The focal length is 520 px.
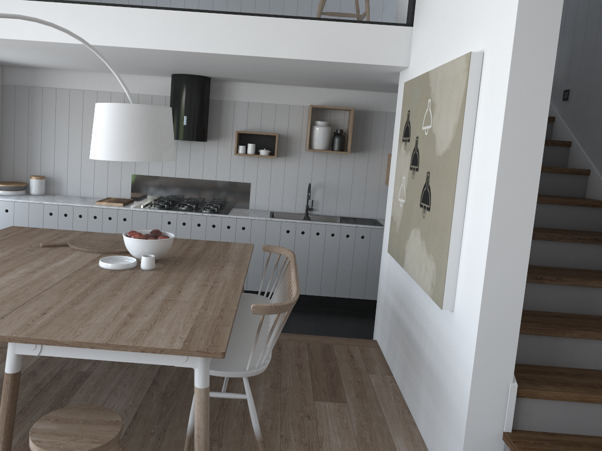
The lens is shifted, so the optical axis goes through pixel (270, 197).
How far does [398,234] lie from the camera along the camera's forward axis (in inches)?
137

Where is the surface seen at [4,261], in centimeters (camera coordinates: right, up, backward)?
(-152, -37, -298)

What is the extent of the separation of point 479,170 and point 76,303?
6.26 ft

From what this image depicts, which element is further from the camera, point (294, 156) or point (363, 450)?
point (294, 156)

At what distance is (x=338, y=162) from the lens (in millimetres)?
5786

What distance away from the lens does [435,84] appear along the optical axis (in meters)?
2.89

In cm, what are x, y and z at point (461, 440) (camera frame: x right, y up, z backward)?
(84, -107, -228)

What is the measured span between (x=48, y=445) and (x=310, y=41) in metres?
3.02

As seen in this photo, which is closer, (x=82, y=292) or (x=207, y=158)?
(x=82, y=292)

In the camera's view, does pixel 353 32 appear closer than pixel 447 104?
No

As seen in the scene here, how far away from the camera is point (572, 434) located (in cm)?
226

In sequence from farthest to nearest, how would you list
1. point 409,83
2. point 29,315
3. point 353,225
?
point 353,225 > point 409,83 > point 29,315

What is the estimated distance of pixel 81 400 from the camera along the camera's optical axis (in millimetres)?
2964

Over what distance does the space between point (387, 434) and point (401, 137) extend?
1.91m

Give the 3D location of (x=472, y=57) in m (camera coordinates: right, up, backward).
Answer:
(0.92, 0.64, -2.37)

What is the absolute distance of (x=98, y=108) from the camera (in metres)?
2.66

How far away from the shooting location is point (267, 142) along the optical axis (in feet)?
19.0

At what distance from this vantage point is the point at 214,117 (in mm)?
5761

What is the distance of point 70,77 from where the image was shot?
5.75m

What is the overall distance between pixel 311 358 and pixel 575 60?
9.51 feet

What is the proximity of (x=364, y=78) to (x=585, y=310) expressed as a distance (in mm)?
2677

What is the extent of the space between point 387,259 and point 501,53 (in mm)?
2151

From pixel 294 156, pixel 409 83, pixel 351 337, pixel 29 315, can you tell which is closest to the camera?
pixel 29 315
